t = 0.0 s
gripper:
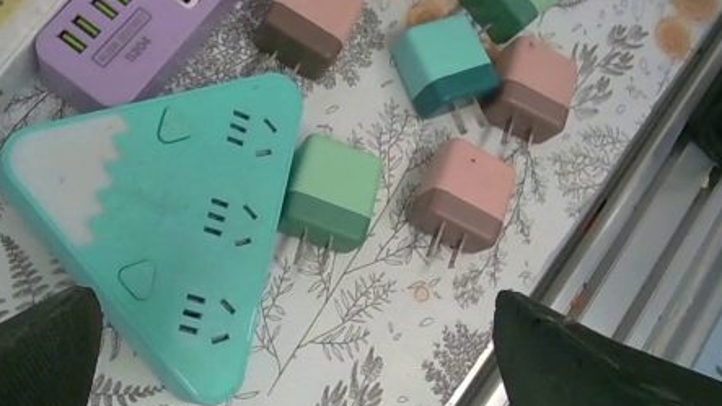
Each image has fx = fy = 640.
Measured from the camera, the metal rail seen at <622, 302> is 35.7 cm away.
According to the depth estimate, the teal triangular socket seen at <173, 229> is 26.2 cm from the camera.
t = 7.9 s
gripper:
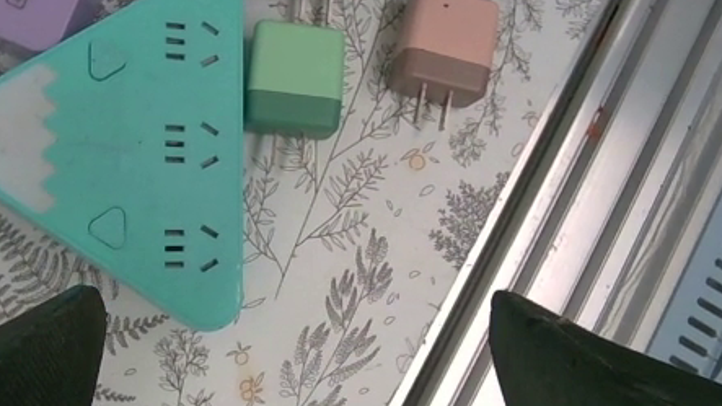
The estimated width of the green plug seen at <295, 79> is 4.1 cm.
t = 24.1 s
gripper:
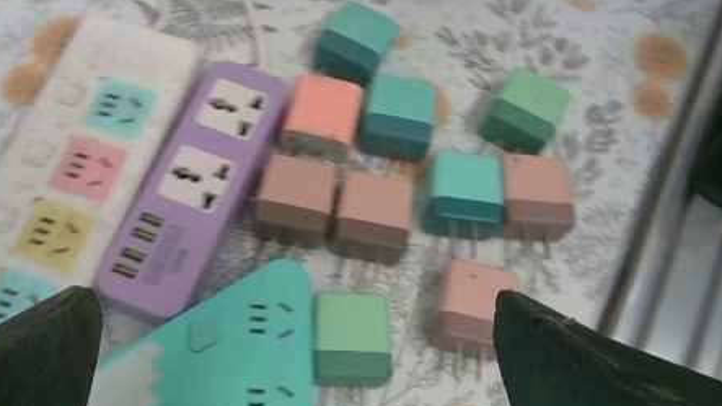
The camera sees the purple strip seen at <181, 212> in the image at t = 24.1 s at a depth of 34.5 cm.
